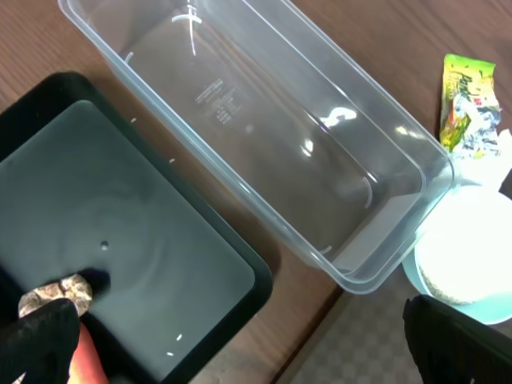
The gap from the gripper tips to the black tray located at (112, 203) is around 25.4 centimetres.
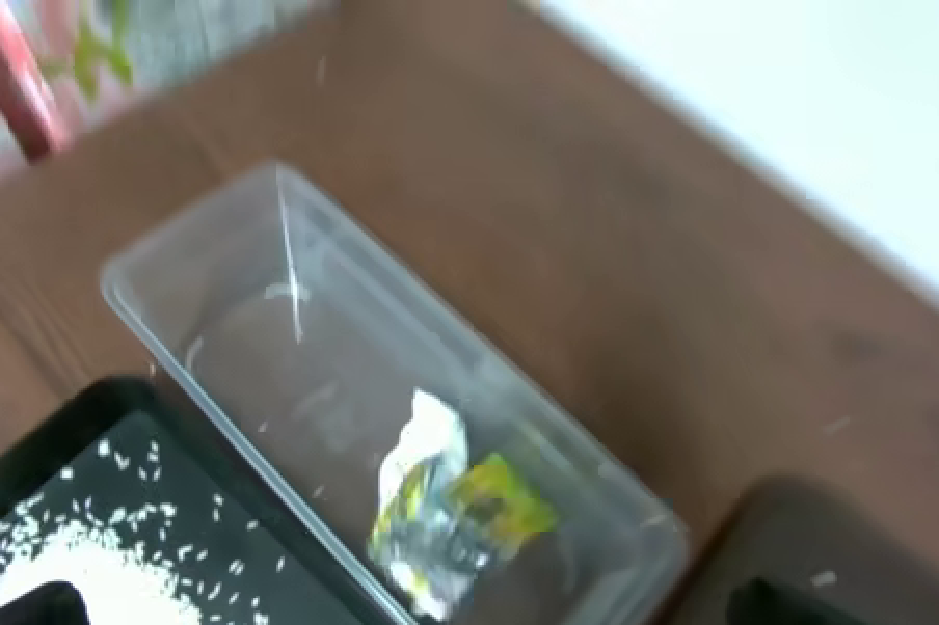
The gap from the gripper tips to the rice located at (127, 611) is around 34.0 centimetres.
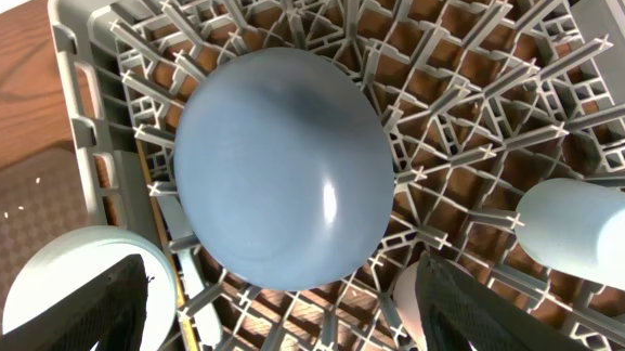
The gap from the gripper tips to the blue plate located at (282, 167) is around 14.0 centimetres.
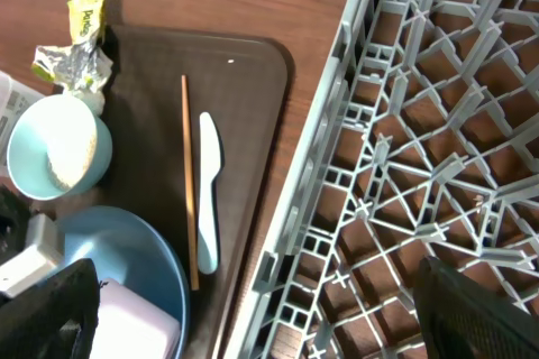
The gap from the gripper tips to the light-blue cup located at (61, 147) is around 43.2 centimetres.
